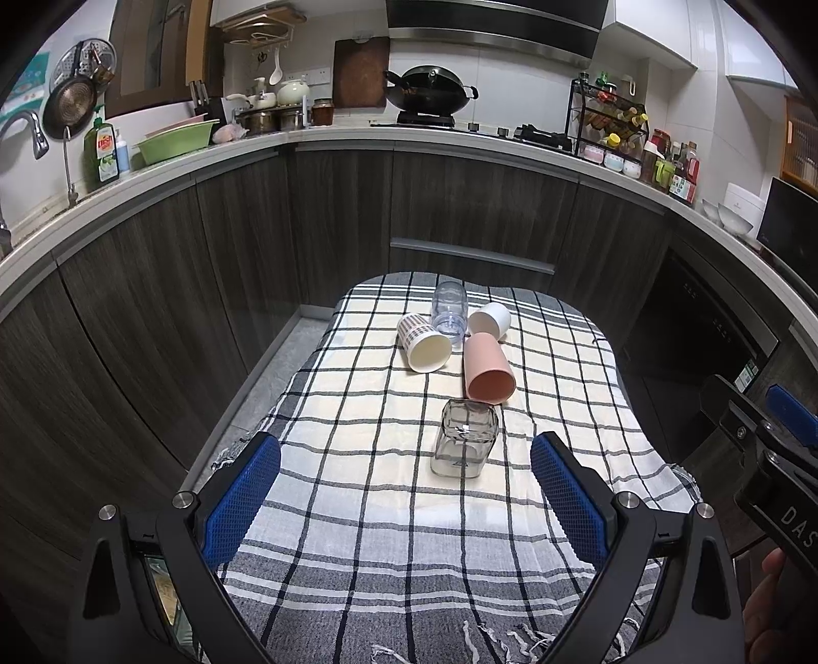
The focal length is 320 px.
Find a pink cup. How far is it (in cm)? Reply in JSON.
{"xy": [490, 379], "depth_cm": 46.5}
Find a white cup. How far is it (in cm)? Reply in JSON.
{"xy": [492, 319], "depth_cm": 53.4}
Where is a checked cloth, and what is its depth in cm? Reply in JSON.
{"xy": [362, 552], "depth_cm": 27.4}
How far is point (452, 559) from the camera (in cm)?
28.4
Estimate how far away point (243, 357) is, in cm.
93.6
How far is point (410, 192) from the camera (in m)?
0.928
